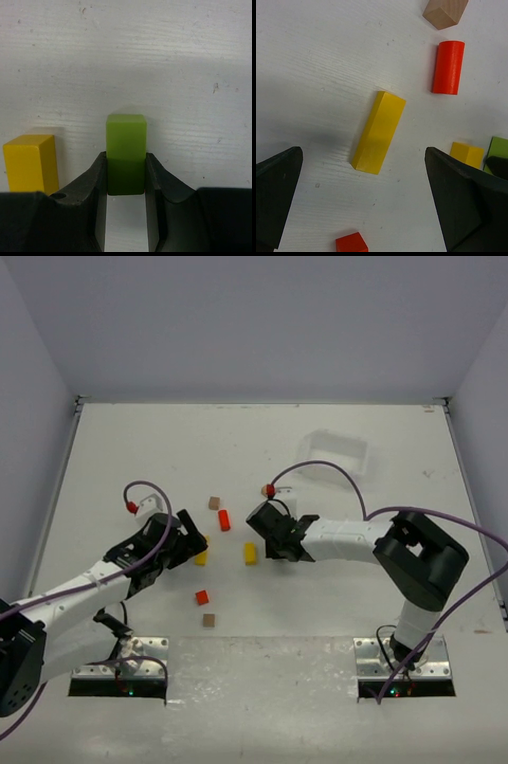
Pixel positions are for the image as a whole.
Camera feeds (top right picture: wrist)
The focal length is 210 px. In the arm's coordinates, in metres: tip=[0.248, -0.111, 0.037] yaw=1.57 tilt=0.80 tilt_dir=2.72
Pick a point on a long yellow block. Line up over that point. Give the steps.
Long yellow block: pixel (379, 131)
Where the gripper would land: (344, 148)
Gap right in the picture ≈ 0.029 m
Gap up in the picture ≈ 0.017 m
Picture right, in the arm's axes = (cos(yaw), sin(yaw)) = (cos(1.57), sin(1.57)) = (0.001, 1.000)
Picture up, in the arm's axes = (-sin(yaw), cos(yaw)) = (-1.000, 0.001)
Move = gap right * picture right + gap up * picture up = 0.029 * (0.001, 1.000) + 0.017 * (-1.000, 0.001) = (-0.017, 0.029) m
Goal = tip + move = (0.248, -0.111) + (-0.017, 0.029) = (0.231, -0.082) m
Length of the move = sqrt((-0.017)^2 + 0.029^2) = 0.034 m
Lined up to begin with (within 0.02 m)? 0.034 >= 0.02, so no
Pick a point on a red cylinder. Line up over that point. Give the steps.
Red cylinder: pixel (448, 67)
Where the gripper would land: (344, 148)
Gap right in the picture ≈ 0.100 m
Gap up in the picture ≈ 0.077 m
Picture right, in the arm's axes = (cos(yaw), sin(yaw)) = (cos(1.57), sin(1.57)) = (0.001, 1.000)
Picture up, in the arm's axes = (-sin(yaw), cos(yaw)) = (-1.000, 0.001)
Move = gap right * picture right + gap up * picture up = 0.100 * (0.001, 1.000) + 0.077 * (-1.000, 0.001) = (-0.077, 0.100) m
Goal = tip + move = (0.248, -0.111) + (-0.077, 0.100) = (0.171, -0.011) m
Length of the move = sqrt((-0.077)^2 + 0.100^2) = 0.126 m
Lined up to begin with (within 0.02 m)? 0.126 >= 0.02, so no
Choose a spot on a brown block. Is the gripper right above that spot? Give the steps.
Brown block: pixel (444, 11)
Where the gripper would land: (344, 148)
Gap right in the picture ≈ 0.082 m
Gap up in the picture ≈ 0.122 m
Picture right, in the arm's axes = (cos(yaw), sin(yaw)) = (cos(1.57), sin(1.57)) = (0.001, 1.000)
Picture up, in the arm's axes = (-sin(yaw), cos(yaw)) = (-1.000, 0.001)
Move = gap right * picture right + gap up * picture up = 0.082 * (0.001, 1.000) + 0.122 * (-1.000, 0.001) = (-0.122, 0.082) m
Goal = tip + move = (0.248, -0.111) + (-0.122, 0.082) = (0.126, -0.029) m
Length of the move = sqrt((-0.122)^2 + 0.082^2) = 0.147 m
Lined up (within 0.02 m)? 0.147 >= 0.02, so no
